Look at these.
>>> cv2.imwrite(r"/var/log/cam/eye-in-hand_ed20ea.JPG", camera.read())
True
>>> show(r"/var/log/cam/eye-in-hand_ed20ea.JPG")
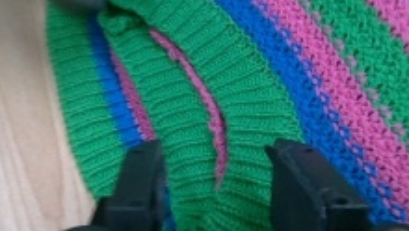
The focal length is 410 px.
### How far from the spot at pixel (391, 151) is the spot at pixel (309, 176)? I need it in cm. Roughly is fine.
6 centimeters

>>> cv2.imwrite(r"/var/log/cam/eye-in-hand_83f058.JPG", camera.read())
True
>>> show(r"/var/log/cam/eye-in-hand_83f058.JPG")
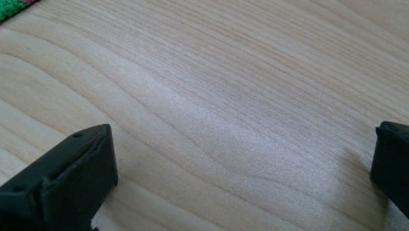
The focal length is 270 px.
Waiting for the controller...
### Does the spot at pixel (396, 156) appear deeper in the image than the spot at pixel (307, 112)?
no

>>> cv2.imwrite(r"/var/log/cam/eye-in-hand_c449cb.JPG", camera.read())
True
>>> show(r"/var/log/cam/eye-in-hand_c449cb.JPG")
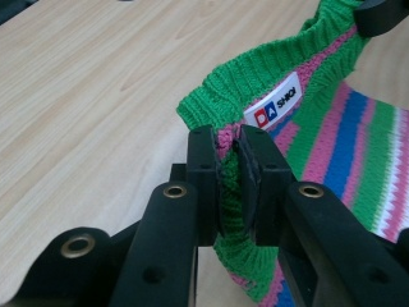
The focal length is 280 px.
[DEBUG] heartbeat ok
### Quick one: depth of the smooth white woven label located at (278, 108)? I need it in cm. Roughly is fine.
13 centimeters

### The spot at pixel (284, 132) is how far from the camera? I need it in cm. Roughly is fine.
19 centimeters

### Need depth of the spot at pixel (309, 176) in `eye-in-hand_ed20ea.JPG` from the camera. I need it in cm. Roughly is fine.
8 centimeters

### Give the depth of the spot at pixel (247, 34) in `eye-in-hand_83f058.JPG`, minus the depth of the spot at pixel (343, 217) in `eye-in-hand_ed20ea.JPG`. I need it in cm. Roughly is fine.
6 centimeters

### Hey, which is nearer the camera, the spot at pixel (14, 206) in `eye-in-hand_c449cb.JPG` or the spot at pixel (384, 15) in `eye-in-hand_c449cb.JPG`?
the spot at pixel (384, 15) in `eye-in-hand_c449cb.JPG`

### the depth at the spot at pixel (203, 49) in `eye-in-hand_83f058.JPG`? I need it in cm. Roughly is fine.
12 centimeters

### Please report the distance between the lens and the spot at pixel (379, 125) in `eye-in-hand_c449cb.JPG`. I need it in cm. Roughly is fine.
19 centimeters

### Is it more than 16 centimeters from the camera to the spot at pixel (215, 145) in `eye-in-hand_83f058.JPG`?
no

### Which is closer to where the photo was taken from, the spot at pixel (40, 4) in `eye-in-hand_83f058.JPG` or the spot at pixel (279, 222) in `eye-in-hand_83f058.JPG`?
the spot at pixel (279, 222) in `eye-in-hand_83f058.JPG`

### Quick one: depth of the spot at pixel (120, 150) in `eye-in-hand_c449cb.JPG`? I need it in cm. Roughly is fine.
20 centimeters

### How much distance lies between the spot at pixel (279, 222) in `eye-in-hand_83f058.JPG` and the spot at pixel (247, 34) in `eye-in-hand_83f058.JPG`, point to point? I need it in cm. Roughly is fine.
8 centimeters

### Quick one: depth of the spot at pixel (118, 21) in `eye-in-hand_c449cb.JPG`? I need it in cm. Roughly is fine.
28 centimeters

